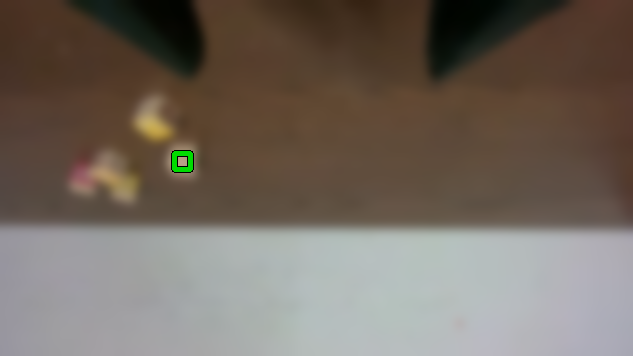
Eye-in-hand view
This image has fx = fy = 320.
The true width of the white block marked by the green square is 3.4 centimeters.
